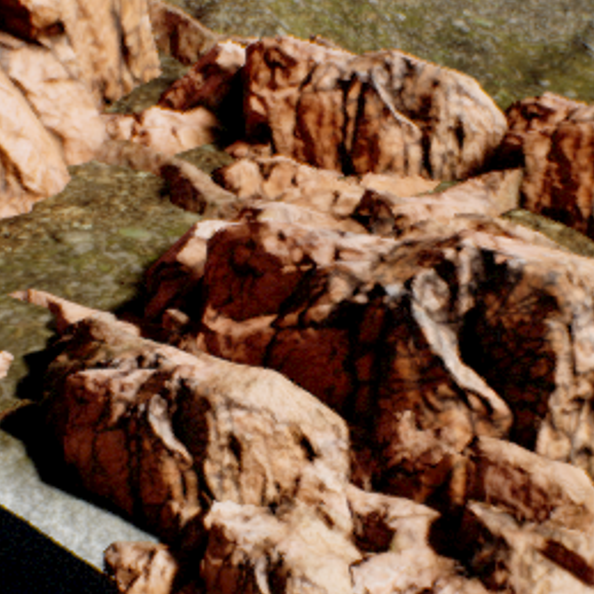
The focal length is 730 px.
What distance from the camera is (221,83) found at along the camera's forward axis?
168ft

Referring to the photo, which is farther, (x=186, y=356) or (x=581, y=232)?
(x=581, y=232)

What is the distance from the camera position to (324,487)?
2078 cm

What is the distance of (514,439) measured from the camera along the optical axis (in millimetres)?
20599

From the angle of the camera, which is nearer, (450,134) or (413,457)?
(413,457)

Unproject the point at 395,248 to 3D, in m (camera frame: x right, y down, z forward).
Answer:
(3.51, -1.63, 26.02)

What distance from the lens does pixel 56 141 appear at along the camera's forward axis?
4362 cm

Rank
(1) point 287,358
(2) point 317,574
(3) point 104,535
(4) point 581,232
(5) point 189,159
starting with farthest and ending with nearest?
(5) point 189,159, (4) point 581,232, (1) point 287,358, (3) point 104,535, (2) point 317,574

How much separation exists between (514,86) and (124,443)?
5264 centimetres

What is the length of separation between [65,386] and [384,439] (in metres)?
10.2

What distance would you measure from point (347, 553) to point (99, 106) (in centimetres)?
4042

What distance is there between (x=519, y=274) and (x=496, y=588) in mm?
9619

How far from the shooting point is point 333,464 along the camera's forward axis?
834 inches

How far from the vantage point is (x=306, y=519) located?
20.1 meters

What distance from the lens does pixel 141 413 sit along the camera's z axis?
21118 mm

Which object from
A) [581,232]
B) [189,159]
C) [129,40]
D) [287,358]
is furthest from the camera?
[129,40]

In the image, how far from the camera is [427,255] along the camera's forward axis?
2411 centimetres

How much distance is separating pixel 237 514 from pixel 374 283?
8577 mm

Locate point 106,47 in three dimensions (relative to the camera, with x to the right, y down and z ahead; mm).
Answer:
(-12582, -16424, 50117)

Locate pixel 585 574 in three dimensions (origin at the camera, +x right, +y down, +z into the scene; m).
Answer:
(7.34, 7.07, 18.06)

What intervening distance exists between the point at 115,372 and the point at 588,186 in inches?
1211

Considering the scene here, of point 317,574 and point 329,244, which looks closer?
point 317,574

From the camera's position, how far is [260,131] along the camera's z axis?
47144 millimetres
